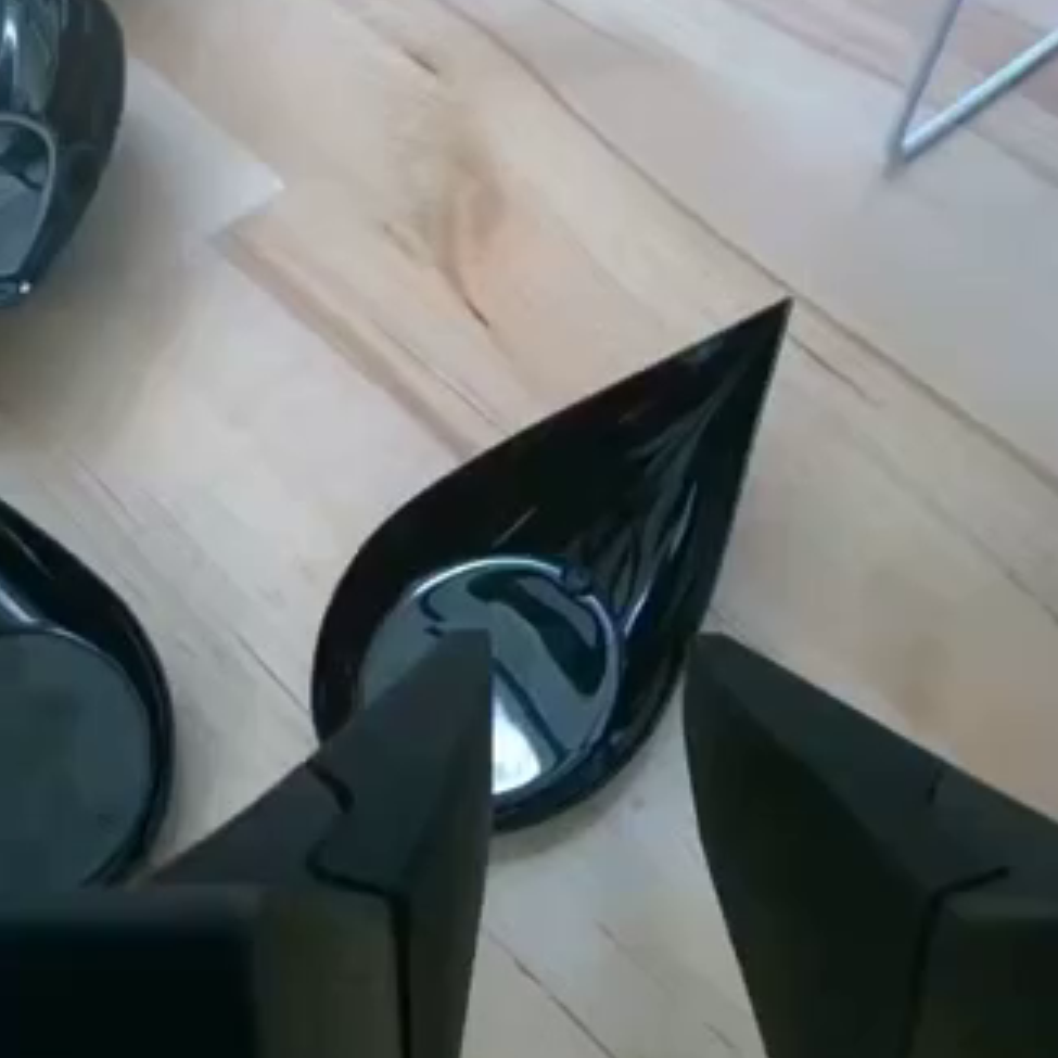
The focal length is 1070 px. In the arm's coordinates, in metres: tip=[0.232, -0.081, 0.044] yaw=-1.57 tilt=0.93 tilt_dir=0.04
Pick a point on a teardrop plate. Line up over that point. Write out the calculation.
Teardrop plate: at (555, 555)
Where the gripper would land: (578, 814)
Gap right in the image ≈ -0.002 m
Gap up in the image ≈ 0.041 m
Image right, in the arm's axes = (cos(yaw), sin(yaw)) = (cos(-1.57), sin(-1.57)) = (0.001, -1.000)
Image up, in the arm's axes = (-sin(yaw), cos(yaw)) = (1.000, 0.001)
Move = gap right × image right + gap up × image up = -0.002 × (0.001, -1.000) + 0.041 × (1.000, 0.001) = (0.041, 0.002) m
Target = tip + move = (0.232, -0.081) + (0.041, 0.002) = (0.273, -0.079) m
Length of the move = √(0.041² + 0.002²) = 0.041 m
Lined up before moving (within 0.02 m)? 0.041 ≥ 0.02, so no
